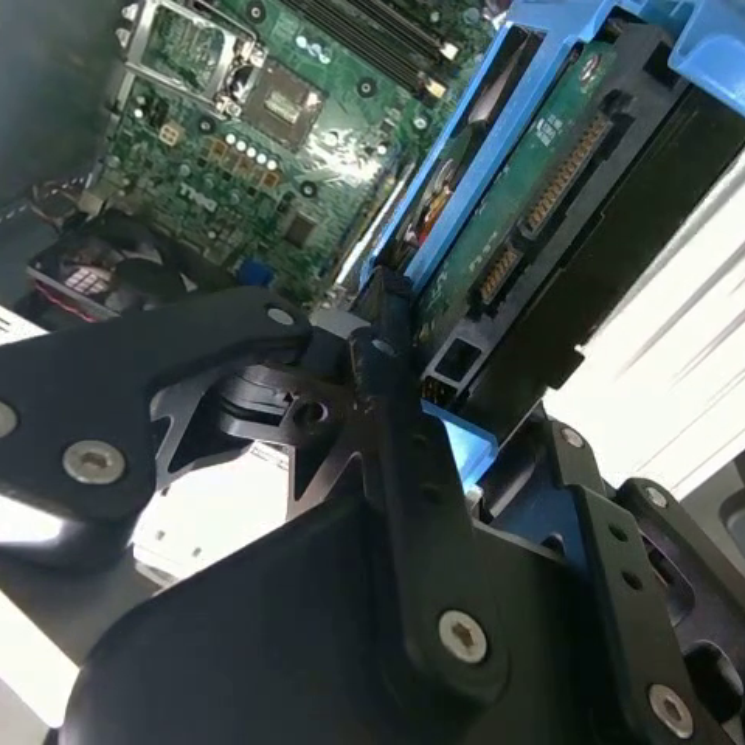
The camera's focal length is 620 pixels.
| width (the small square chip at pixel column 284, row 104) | 4.0 cm |
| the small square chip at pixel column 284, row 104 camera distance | 37.8 cm |
